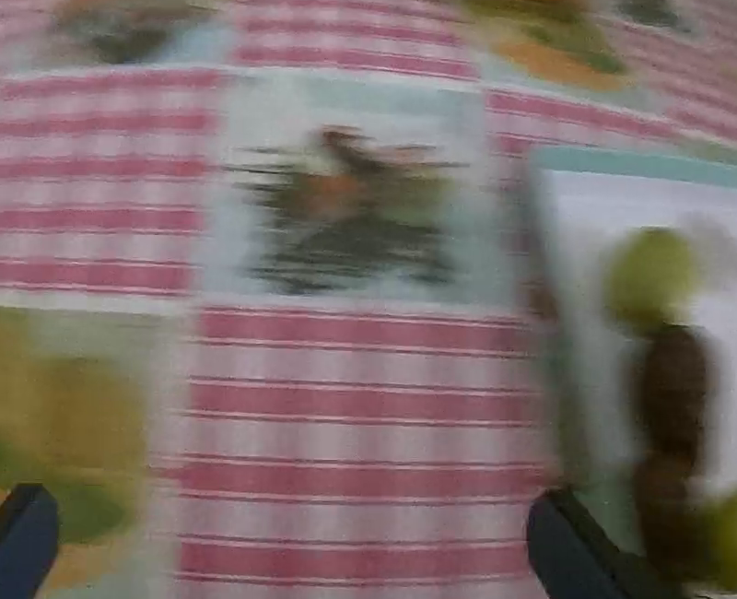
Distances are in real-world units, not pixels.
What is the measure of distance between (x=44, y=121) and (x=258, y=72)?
0.348ft

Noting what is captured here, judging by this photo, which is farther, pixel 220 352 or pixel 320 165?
pixel 320 165

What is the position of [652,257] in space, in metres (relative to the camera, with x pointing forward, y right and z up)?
(0.199, 0.111, 0.017)

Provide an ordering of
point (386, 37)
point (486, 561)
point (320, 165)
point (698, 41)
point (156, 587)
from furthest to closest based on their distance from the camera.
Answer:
point (698, 41) > point (386, 37) > point (320, 165) > point (486, 561) > point (156, 587)

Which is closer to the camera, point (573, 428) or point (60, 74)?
point (573, 428)

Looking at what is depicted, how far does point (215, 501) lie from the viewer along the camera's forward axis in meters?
0.168

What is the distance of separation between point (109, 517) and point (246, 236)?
0.381 ft

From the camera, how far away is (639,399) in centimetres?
18.8

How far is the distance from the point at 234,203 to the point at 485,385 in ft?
0.395

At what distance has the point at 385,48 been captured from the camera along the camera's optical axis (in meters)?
0.274

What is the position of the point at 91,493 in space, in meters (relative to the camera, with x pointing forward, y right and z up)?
(0.160, -0.089, -0.063)

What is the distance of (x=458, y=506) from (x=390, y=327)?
2.70 inches

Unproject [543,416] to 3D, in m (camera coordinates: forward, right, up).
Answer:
(0.201, 0.066, -0.043)

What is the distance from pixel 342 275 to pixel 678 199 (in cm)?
18.1

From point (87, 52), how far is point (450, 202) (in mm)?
199

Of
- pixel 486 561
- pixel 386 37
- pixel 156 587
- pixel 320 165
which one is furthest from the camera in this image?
pixel 386 37

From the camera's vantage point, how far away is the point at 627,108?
286 mm

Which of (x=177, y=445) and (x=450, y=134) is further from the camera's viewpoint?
(x=450, y=134)

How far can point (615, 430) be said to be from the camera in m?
0.199

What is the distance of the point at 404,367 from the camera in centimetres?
20.1

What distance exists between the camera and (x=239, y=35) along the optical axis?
267 mm

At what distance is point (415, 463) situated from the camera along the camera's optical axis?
0.607 feet

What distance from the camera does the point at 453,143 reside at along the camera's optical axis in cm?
25.4
